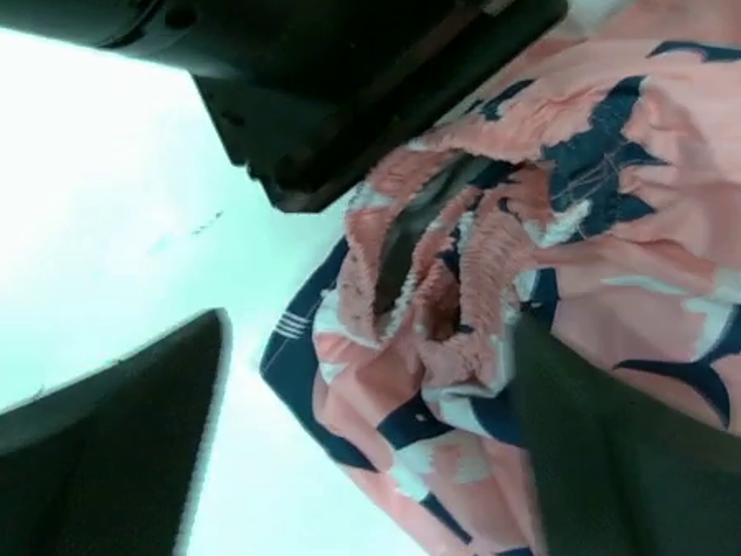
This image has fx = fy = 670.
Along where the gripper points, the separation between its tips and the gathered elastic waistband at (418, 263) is 72 millimeters.
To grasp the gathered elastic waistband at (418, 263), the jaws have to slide right.
